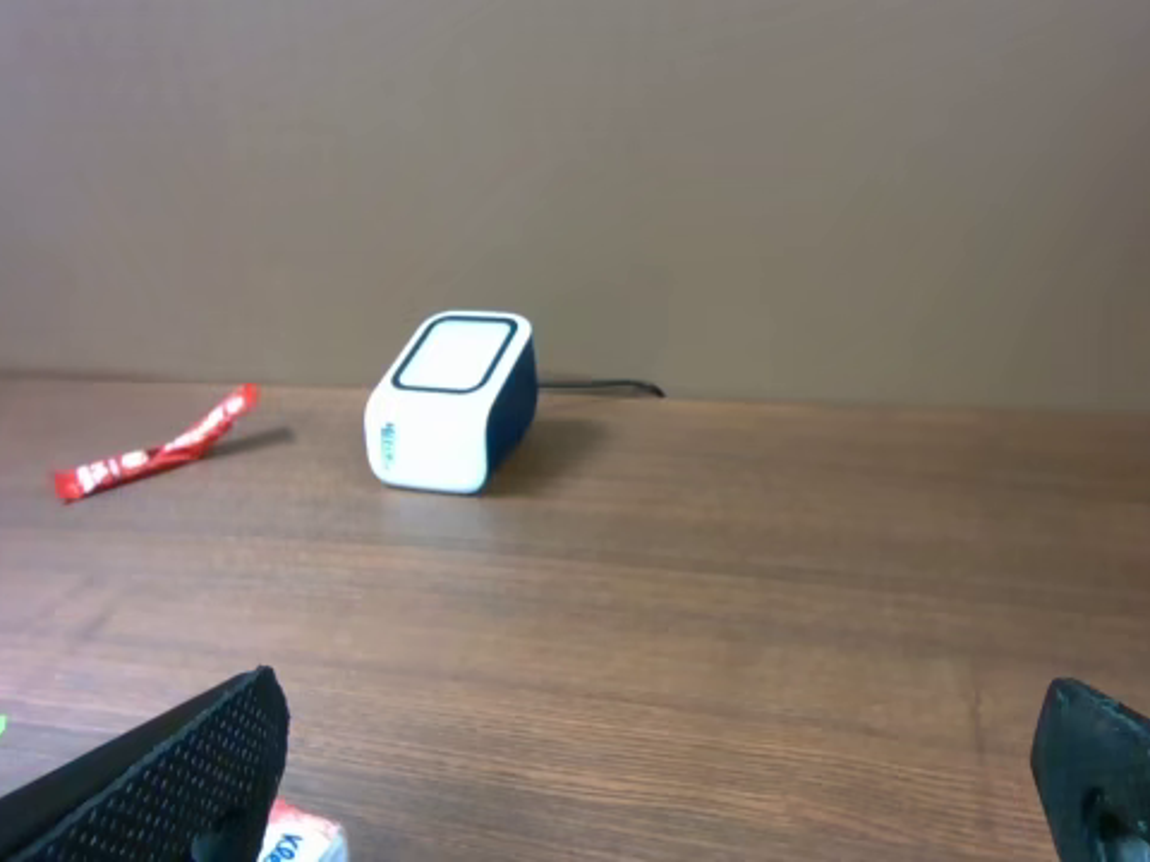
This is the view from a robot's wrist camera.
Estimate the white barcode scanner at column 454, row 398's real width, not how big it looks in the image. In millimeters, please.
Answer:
Approximately 112 millimeters.
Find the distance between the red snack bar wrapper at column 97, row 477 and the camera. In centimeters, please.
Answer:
54.8 centimeters.
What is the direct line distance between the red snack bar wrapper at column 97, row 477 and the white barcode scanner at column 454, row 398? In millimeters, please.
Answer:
Estimated: 278 millimeters.
